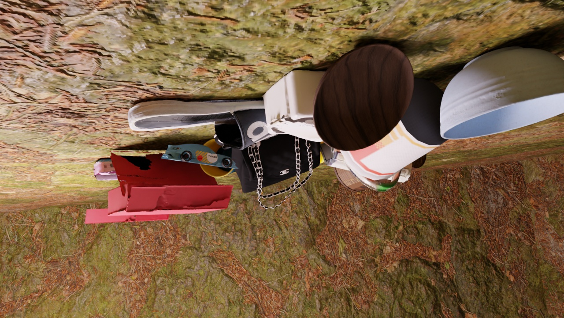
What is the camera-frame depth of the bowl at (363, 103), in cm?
42.9
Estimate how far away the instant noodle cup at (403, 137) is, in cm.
57.3
